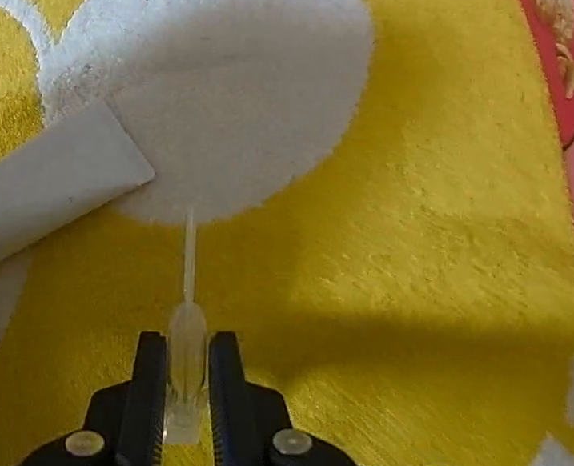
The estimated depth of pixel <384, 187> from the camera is 16 centimetres.
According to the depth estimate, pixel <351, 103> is 17 centimetres from the camera.
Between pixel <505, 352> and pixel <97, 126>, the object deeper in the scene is pixel <97, 126>.
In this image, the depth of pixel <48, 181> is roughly 15 centimetres.
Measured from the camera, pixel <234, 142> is 17 centimetres away.
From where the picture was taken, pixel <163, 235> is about 16 centimetres away.
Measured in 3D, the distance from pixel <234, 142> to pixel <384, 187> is 5 centimetres.
